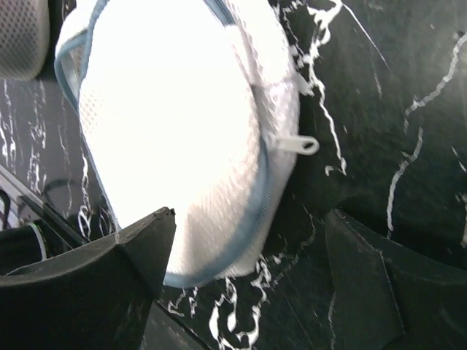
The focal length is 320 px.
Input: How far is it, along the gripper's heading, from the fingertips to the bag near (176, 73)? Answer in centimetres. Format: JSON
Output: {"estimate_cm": 5.0}
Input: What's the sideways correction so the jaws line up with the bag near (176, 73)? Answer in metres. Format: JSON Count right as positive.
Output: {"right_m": -0.033}
